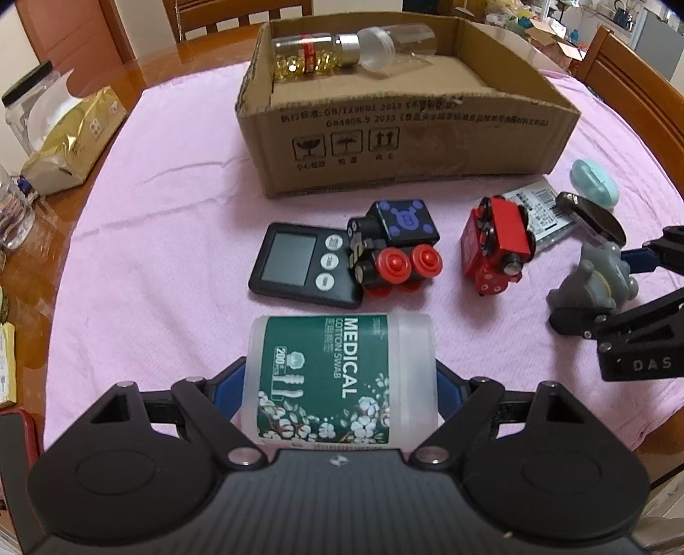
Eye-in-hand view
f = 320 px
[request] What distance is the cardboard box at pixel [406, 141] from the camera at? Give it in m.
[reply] I'd estimate 0.191 m.
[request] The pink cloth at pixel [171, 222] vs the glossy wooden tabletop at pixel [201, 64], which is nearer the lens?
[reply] The pink cloth is closer to the camera.
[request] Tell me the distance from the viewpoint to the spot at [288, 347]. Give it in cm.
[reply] It's roughly 12.9 cm from the lens.
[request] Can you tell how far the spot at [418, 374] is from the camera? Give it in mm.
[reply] I'd estimate 121 mm.
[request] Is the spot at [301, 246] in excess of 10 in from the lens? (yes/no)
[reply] no
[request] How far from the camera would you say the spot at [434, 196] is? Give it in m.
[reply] About 0.222 m from the camera.
